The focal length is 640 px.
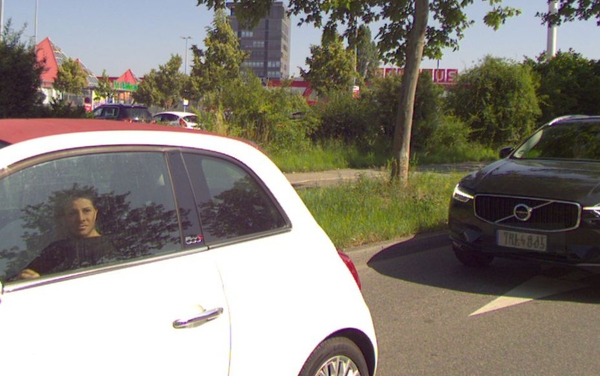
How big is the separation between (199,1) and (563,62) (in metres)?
32.8

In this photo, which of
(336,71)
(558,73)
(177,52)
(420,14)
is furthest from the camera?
(177,52)

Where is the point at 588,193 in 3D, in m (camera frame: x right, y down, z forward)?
(2.43, 0.02, 6.16)

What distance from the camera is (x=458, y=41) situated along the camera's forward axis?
13.4 metres

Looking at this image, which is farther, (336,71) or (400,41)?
(336,71)

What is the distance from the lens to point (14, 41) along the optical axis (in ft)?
45.8

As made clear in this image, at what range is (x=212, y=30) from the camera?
2812 cm

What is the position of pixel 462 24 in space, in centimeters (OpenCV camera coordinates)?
(311, -309, 1315)

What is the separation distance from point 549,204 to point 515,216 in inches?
13.3

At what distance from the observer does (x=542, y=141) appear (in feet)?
26.7

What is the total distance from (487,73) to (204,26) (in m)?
12.2

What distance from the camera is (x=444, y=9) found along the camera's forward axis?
13632 millimetres

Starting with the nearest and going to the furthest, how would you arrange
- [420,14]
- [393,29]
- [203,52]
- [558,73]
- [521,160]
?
1. [521,160]
2. [420,14]
3. [393,29]
4. [203,52]
5. [558,73]

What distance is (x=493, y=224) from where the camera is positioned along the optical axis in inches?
256

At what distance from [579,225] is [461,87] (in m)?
24.8

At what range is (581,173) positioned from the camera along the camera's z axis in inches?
252

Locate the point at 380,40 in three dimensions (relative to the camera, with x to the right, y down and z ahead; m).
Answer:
(1.62, -2.96, 13.66)

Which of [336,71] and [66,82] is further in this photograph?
[66,82]

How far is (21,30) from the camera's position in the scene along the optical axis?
46.5 feet

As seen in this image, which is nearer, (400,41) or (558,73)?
(400,41)

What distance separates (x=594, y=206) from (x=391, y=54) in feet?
27.9

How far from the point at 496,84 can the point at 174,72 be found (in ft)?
82.9

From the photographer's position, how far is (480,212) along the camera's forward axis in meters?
6.68
